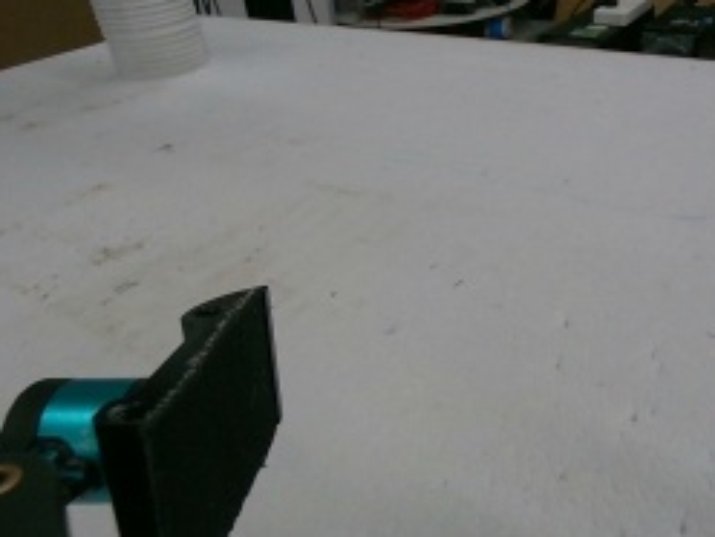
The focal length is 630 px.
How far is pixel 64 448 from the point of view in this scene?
0.248 ft

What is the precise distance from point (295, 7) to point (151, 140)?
127.8cm

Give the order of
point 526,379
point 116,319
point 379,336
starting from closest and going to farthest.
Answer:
point 526,379 < point 379,336 < point 116,319

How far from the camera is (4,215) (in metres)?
0.32

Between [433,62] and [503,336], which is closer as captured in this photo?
[503,336]

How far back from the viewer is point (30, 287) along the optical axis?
26.2cm

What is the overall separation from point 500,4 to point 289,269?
2745mm

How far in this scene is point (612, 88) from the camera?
0.35 metres

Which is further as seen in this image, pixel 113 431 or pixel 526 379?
pixel 526 379

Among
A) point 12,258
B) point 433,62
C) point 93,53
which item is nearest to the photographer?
point 12,258

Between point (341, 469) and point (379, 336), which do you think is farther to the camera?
point (379, 336)

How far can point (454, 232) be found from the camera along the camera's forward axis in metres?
0.25

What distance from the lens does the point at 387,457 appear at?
0.524 ft

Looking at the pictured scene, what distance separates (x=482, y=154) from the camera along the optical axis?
304 mm

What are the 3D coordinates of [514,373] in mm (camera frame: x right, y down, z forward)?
(46, 30, 176)

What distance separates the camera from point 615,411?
0.16 m

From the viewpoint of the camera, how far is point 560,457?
0.15m

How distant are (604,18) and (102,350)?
5.227 feet

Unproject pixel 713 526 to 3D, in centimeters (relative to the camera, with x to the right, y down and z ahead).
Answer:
(7.8, 5.7, 12.6)

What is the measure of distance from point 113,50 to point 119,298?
0.32 m

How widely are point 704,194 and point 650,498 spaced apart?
15.3 cm

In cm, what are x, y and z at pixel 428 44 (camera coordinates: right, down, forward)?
(5.6, -17.1, 48.5)

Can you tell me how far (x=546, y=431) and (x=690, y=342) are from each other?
0.183ft
